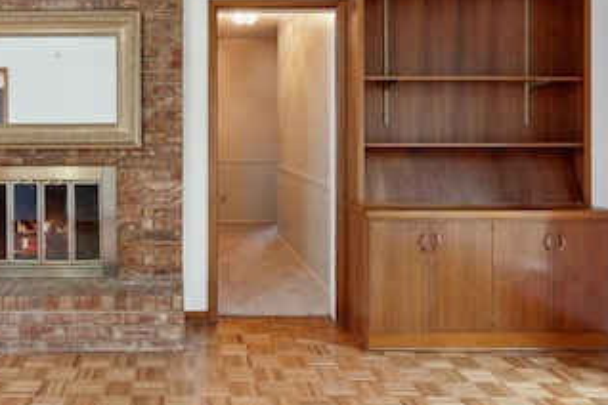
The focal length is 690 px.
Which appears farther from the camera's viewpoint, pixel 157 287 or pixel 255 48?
pixel 255 48

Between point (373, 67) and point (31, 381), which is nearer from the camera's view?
point (31, 381)

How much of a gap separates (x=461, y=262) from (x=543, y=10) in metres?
1.77

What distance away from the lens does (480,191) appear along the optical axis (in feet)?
15.3

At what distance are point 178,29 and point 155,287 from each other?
167 centimetres

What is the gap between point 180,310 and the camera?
3.99 meters

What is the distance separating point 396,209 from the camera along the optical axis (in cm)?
420

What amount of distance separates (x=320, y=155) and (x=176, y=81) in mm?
1579

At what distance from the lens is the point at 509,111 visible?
4.70 metres

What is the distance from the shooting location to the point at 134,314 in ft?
13.0

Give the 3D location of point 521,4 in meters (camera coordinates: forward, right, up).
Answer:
(4.64, 1.36, 1.27)

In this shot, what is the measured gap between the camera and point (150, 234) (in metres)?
4.42

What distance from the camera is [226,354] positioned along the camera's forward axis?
395cm

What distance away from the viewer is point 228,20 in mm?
8162

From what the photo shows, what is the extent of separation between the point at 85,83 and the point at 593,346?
11.3 ft

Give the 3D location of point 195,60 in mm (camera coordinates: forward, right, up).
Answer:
(4533, -728, 958)

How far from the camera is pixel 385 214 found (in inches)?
159

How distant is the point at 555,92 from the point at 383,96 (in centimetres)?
109

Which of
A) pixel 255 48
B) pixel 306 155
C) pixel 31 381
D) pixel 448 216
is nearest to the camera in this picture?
pixel 31 381

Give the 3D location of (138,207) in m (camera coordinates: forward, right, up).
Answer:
(4.40, -1.08, -0.03)

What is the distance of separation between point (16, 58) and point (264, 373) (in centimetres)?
252

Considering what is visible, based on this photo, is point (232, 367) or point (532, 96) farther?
point (532, 96)

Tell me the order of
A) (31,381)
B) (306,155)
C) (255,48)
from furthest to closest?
(255,48)
(306,155)
(31,381)
